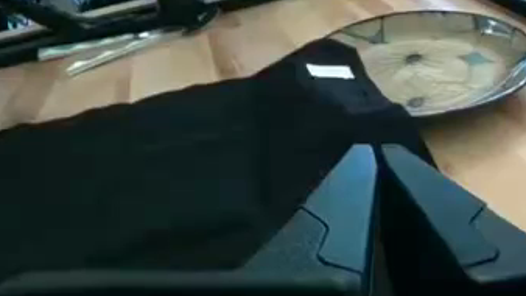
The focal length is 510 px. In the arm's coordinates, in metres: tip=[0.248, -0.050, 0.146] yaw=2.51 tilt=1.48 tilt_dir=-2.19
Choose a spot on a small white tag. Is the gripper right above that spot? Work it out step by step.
Small white tag: pixel (332, 72)
Where the gripper would land: below the image
Offset right in the image ≈ -0.038 m
Offset up in the image ≈ 0.345 m
Image right, in the arm's axes = (cos(yaw), sin(yaw)) = (cos(2.51), sin(2.51)) = (-0.807, 0.590)
Image up, in the arm's axes = (-sin(yaw), cos(yaw)) = (-0.590, -0.807)
Move = offset right × image right + offset up × image up = -0.038 × (-0.807, 0.590) + 0.345 × (-0.590, -0.807) = (-0.173, -0.301) m
Goal = tip + move = (0.248, -0.050) + (-0.173, -0.301) = (0.075, -0.351) m
Length of the move = √((-0.173)² + (-0.301)²) = 0.347 m
Lined up (within 0.02 m)? 0.347 ≥ 0.02, so no
